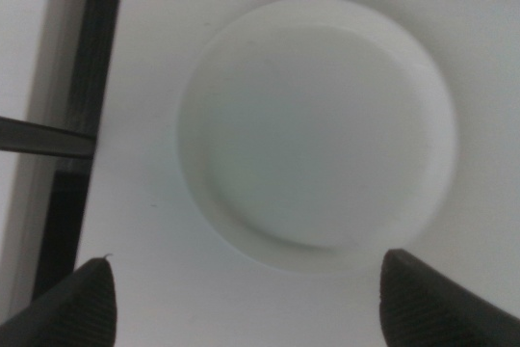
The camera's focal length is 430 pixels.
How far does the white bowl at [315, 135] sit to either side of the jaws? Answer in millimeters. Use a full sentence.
Compared with the fingertips, the white bowl at [315, 135] sits off to the side by 52 mm right.
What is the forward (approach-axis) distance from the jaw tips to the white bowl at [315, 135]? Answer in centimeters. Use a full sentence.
The axial distance from the jaws to the white bowl at [315, 135] is 19.0 cm.
